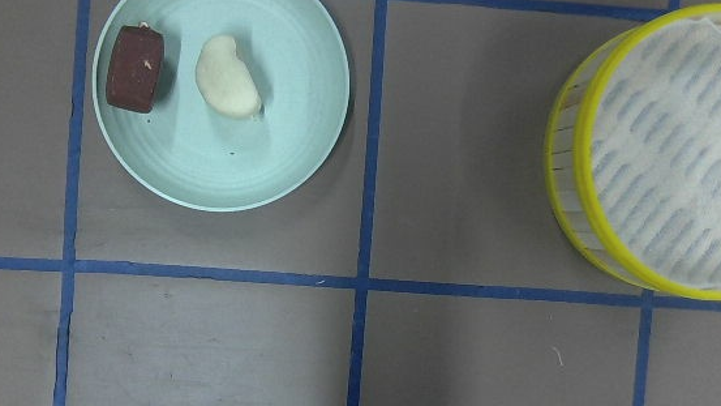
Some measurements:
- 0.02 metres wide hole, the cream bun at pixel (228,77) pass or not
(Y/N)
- N
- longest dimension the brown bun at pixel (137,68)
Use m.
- 0.064 metres
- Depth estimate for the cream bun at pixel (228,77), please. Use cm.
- 45.2 centimetres
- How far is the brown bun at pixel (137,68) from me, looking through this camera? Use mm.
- 449 millimetres
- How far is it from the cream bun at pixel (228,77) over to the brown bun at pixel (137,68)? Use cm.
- 6.8 centimetres
